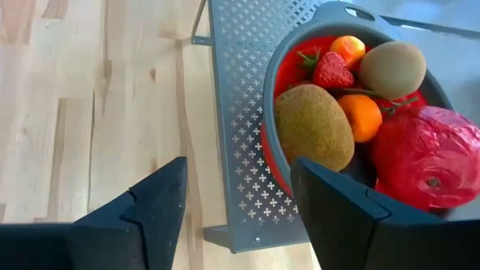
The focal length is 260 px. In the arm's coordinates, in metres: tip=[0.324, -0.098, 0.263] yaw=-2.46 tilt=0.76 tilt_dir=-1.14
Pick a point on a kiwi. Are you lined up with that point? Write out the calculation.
Kiwi: pixel (393, 69)
Where the gripper would land if lowered vertically: (180, 210)
Offset right in the image ≈ 0.146 m
Offset up in the image ≈ 0.101 m
Image right, in the arm's axes = (cos(yaw), sin(yaw)) = (cos(-2.46), sin(-2.46)) = (-0.777, -0.630)
Image up, in the arm's axes = (-sin(yaw), cos(yaw)) = (0.630, -0.777)
Move = offset right * image right + offset up * image up = 0.146 * (-0.777, -0.630) + 0.101 * (0.630, -0.777) = (-0.050, -0.170) m
Goal = tip + move = (0.324, -0.098) + (-0.050, -0.170) = (0.274, -0.268) m
Length of the move = sqrt((-0.050)^2 + (-0.170)^2) = 0.177 m
Lined up (within 0.02 m)? 0.177 >= 0.02, so no
